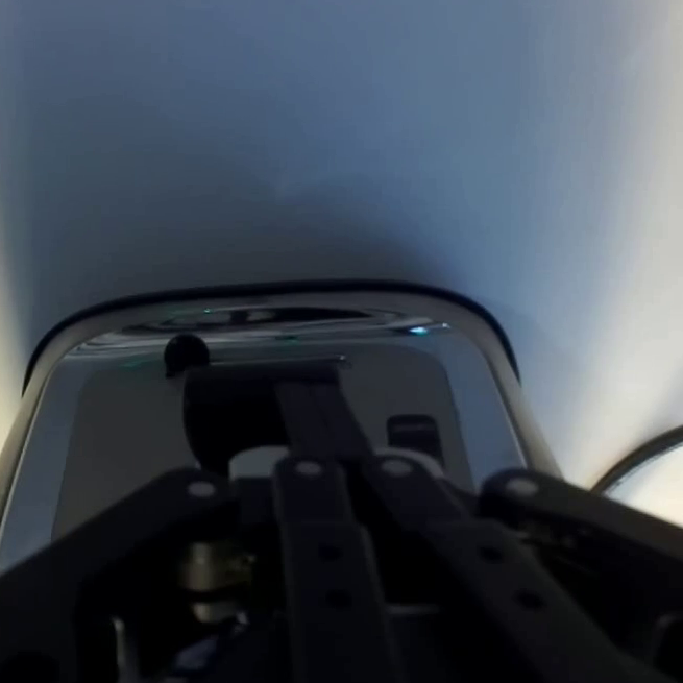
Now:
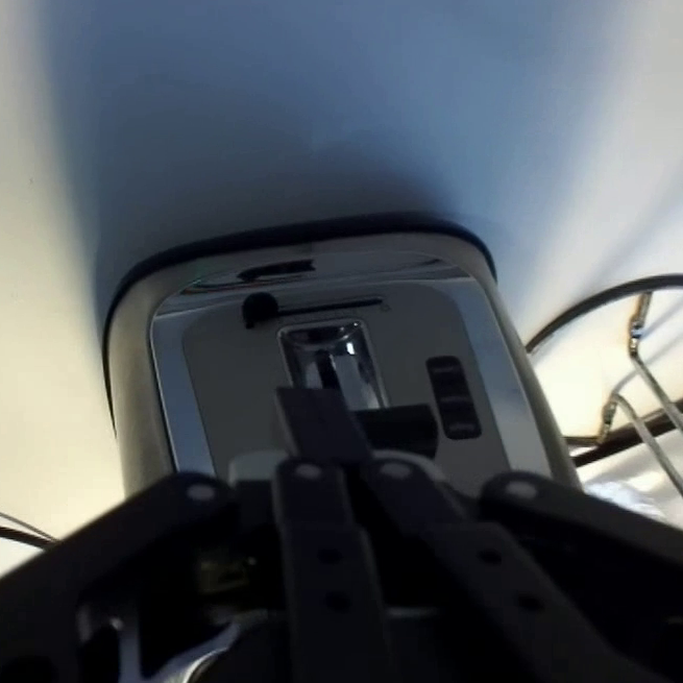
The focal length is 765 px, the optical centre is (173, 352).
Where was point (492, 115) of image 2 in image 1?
[496, 161]
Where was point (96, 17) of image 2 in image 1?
[27, 20]
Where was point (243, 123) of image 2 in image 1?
[194, 156]
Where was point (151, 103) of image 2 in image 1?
[89, 125]
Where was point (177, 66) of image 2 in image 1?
[117, 82]
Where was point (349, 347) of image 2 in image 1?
hidden
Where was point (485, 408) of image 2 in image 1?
[463, 474]
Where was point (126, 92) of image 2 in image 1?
[61, 111]
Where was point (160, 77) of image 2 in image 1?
[98, 95]
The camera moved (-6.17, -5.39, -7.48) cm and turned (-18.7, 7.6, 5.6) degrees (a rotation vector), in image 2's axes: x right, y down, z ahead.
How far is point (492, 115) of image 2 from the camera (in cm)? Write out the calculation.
Match in image 1: (496, 161)
Lens distortion: small
Corrected for the turn = (496, 161) rotated by (18.7, -7.6, -5.6) degrees = (386, -153)
Parallax in y = -153 - 115 = -268 px
Pixels from centre = -153 - 352 = -505 px
Depth = (focal length × move down - pixels from centre × move ahead) / parallax = (765 × (-5.39) - (-505) × (-7.48)) / (-268) = (-4123.35 - 3777.4) / (-268) = -7900.75 / (-268) = 29.5 cm
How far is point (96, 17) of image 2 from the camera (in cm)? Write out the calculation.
Match in image 1: (27, 20)
Lens distortion: small
Corrected for the turn = (27, 20) rotated by (18.7, -7.6, -5.6) degrees = (-188, -338)
Parallax in y = -338 - 17 = -355 px
Pixels from centre = -338 - 352 = -690 px
Depth = (focal length × move down - pixels from centre × move ahead) / parallax = (765 × (-5.39) - (-690) × (-7.48)) / (-355) = (-4123.35 - 5161.2) / (-355) = -9284.55 / (-355) = 26.2 cm
